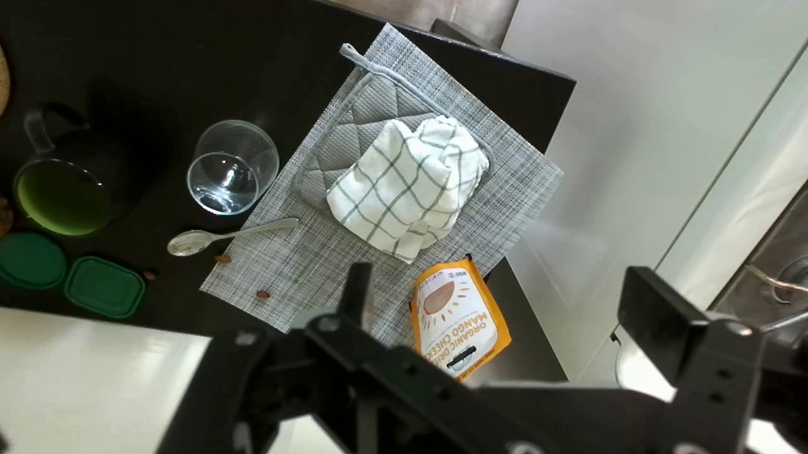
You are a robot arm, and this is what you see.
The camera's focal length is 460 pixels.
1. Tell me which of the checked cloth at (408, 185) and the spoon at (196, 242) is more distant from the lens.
The more distant is the spoon.
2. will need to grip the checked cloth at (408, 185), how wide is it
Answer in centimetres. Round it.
Roughly 18 centimetres.
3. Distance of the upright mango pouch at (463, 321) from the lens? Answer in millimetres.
Roughly 580 millimetres from the viewpoint.
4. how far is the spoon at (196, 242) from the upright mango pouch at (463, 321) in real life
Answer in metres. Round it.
roughly 0.36 metres
